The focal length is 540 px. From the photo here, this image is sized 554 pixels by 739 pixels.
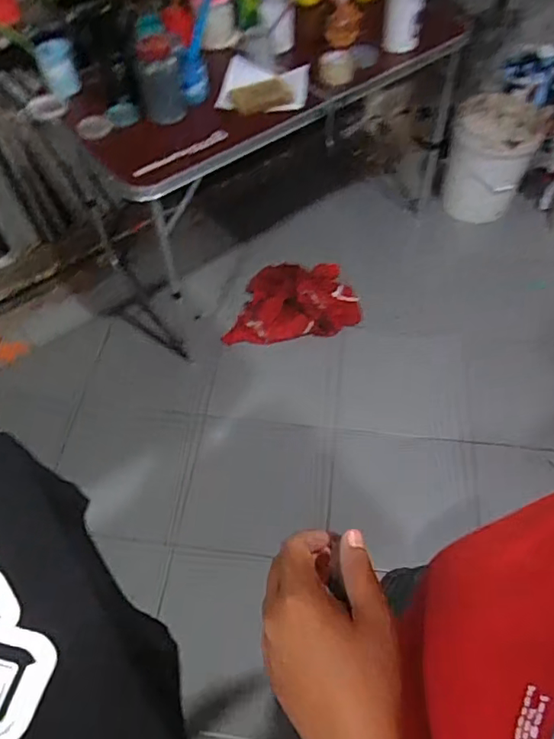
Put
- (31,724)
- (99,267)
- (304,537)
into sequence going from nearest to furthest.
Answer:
1. (304,537)
2. (31,724)
3. (99,267)

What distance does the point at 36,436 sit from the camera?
5.228 feet

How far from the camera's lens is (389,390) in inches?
75.20

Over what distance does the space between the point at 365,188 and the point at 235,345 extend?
90.2cm

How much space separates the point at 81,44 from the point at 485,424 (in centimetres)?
186.1

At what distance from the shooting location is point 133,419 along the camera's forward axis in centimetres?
172.1

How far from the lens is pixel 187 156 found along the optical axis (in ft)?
4.084

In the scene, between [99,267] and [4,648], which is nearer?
[4,648]

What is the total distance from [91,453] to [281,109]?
3.644 feet

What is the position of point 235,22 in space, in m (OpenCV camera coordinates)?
(-0.111, -0.926, 1.449)

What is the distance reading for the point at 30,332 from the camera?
1916mm

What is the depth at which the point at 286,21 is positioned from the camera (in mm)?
1329

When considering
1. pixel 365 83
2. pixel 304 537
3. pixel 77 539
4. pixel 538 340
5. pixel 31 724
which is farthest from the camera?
pixel 538 340

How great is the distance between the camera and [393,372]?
6.197ft

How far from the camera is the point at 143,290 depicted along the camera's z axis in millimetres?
2001

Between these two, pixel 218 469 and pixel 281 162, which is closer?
pixel 218 469

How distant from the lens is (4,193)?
5.715ft

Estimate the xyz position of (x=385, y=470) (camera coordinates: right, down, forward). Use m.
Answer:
(0.322, 0.299, 1.605)

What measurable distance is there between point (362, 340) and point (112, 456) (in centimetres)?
89.5

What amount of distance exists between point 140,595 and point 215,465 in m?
0.456

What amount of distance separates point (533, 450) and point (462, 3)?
1.268 m

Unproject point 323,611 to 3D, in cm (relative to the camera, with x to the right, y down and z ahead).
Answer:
(2.7, 13.7, 30.9)

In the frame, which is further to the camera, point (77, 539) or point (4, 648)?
point (77, 539)
